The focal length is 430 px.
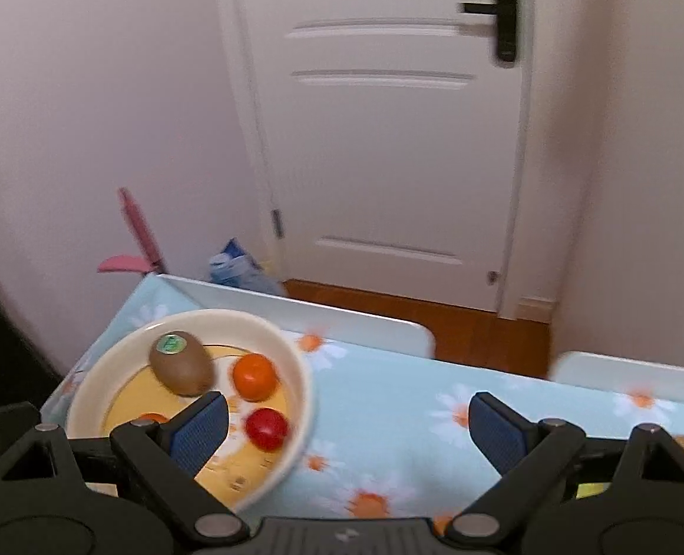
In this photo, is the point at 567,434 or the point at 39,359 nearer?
the point at 567,434

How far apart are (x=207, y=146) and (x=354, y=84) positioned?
442 millimetres

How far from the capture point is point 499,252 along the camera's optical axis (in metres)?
1.28

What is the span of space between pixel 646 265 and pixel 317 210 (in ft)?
3.40

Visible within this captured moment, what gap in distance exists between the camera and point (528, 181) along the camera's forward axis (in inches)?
43.38

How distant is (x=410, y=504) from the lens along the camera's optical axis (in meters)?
0.26

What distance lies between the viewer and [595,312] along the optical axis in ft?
2.73

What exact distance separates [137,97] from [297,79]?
462mm

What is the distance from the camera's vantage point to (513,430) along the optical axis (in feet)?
0.34

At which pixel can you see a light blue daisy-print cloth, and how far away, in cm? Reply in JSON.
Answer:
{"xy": [387, 403], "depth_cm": 32.9}

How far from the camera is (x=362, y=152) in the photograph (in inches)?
48.39

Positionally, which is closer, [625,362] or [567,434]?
[567,434]

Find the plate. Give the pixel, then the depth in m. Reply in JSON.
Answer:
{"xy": [301, 385], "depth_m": 0.313}

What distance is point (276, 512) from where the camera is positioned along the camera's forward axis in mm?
265

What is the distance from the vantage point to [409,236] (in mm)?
1360

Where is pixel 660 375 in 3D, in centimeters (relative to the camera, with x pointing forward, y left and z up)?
(27.8, -25.5, -7.6)

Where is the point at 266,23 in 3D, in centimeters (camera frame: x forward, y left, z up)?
(106.4, 21.0, 70.6)

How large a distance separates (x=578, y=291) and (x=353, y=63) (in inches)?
33.21

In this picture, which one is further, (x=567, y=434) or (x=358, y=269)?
(x=358, y=269)
